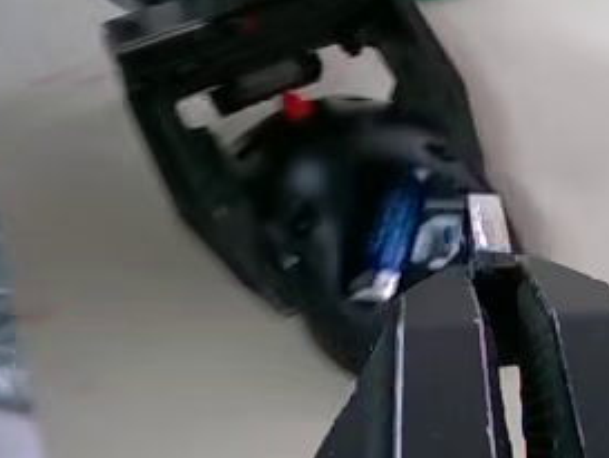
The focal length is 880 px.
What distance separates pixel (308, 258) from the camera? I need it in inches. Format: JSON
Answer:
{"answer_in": 8.7}
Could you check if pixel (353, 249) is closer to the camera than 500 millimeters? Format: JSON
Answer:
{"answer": true}
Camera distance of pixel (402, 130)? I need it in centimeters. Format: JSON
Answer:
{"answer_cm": 23.1}
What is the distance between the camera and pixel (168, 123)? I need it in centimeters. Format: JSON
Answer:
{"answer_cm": 23.8}
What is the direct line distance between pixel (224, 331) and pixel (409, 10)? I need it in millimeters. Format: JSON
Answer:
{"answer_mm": 107}
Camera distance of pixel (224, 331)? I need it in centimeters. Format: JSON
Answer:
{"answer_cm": 23.3}
